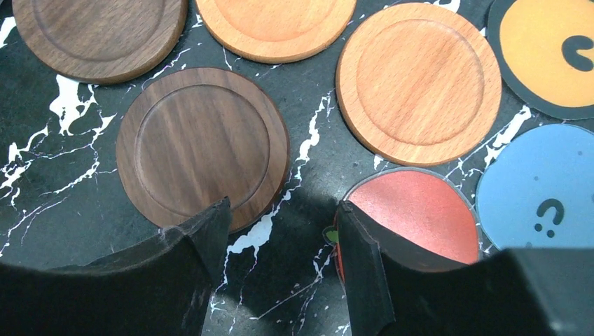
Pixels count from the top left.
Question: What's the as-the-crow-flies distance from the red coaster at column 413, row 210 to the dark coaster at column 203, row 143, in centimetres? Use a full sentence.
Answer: The 3D distance between the red coaster at column 413, row 210 and the dark coaster at column 203, row 143 comes to 11.8 cm.

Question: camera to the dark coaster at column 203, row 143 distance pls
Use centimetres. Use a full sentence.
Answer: The range from the camera to the dark coaster at column 203, row 143 is 16.3 cm.

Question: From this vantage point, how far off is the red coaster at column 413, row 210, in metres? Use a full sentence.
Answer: Relative to the camera, the red coaster at column 413, row 210 sits at a depth of 0.163 m.

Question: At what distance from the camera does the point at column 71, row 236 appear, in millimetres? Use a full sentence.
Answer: Along the camera's viewing axis, the point at column 71, row 236 is 159 mm out.

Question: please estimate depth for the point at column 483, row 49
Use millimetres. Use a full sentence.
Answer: The camera sees the point at column 483, row 49 at a depth of 165 mm.

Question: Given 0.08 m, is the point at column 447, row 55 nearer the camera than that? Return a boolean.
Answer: false

